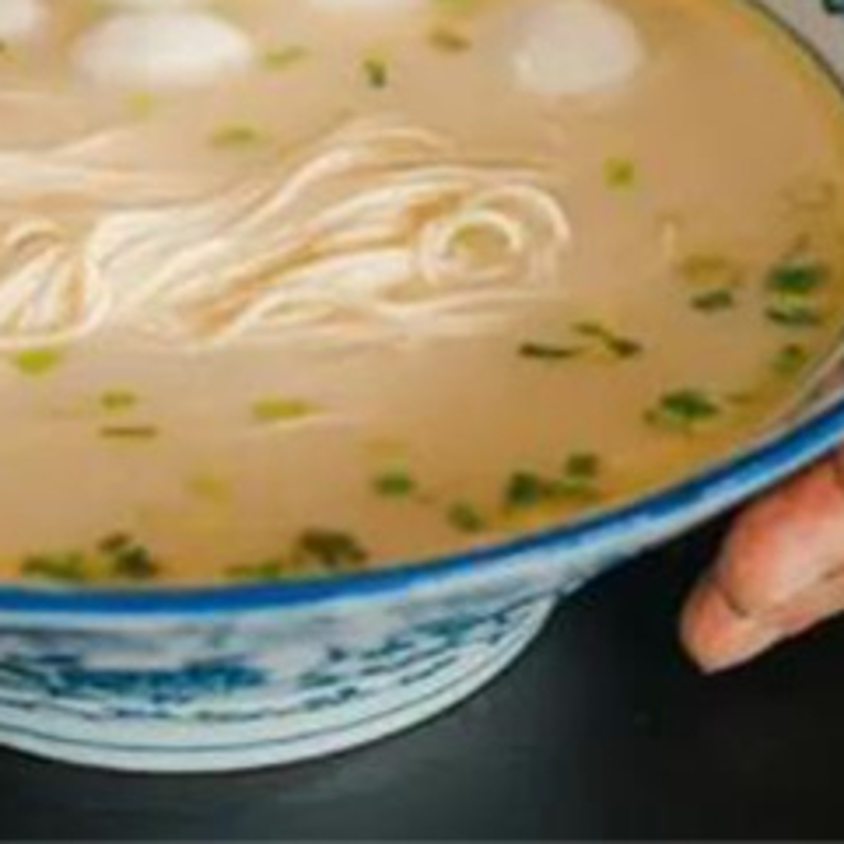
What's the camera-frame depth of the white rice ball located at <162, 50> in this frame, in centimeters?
79 cm
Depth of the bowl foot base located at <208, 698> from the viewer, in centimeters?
69 cm
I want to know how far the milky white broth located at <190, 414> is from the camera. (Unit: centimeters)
70 cm
